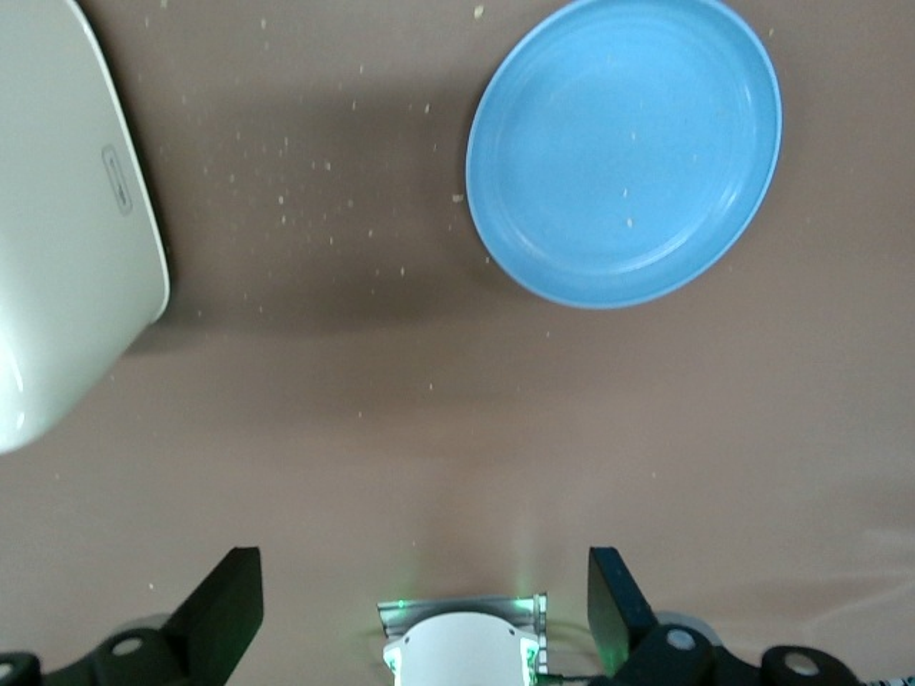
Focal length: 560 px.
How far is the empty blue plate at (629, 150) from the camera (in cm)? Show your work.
Real size: about 19.8 cm
Edge pixels: (466, 155), (778, 155)
Size in pixels = 778 - 466 = 312 px
Distance from the camera = focal length * real size / size in pixels = 560 * 19.8 / 312 = 35.5 cm
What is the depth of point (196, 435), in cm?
48.5
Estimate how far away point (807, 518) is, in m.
0.58
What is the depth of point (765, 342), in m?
0.46
